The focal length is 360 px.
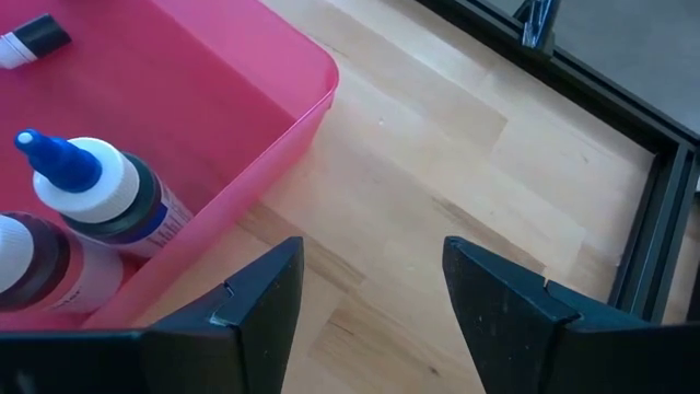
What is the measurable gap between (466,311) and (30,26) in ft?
0.953

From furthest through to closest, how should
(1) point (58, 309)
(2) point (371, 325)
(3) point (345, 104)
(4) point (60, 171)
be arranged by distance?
(3) point (345, 104) → (2) point (371, 325) → (1) point (58, 309) → (4) point (60, 171)

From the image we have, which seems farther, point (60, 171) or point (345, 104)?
point (345, 104)

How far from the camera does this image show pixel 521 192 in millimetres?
257

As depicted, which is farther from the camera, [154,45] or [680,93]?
[680,93]

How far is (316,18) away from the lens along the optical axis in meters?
0.280

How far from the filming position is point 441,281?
0.227m

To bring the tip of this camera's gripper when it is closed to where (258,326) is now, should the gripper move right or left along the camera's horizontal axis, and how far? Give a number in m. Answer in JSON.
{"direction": "left", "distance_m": 0.027}

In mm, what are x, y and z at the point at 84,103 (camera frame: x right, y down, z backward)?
(-169, -59, -227)

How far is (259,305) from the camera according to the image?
0.066 metres

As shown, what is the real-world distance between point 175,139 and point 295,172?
0.260 ft

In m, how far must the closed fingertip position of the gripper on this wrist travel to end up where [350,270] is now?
0.114

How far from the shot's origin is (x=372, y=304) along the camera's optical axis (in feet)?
0.706

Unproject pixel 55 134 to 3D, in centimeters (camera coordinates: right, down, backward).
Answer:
(-18.0, -3.8, -21.8)

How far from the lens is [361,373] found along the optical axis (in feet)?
0.662

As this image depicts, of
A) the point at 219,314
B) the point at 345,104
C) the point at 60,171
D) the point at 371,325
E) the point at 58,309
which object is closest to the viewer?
the point at 219,314

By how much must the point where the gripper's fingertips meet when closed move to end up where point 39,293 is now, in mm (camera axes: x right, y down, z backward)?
(-118, 16, -14)

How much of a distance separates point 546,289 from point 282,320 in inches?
2.24

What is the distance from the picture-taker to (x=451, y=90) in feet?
0.909

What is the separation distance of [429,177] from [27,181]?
246 mm

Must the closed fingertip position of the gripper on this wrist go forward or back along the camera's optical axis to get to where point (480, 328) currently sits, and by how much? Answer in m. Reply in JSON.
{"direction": "back", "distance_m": 0.024}

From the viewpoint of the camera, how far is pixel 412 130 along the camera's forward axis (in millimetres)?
260

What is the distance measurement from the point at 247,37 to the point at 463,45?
0.173 m

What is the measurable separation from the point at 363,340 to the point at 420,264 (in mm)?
59

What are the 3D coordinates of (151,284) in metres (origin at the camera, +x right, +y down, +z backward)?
(-0.092, 0.041, -0.166)

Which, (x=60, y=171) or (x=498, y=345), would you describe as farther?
(x=60, y=171)

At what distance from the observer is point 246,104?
244 millimetres
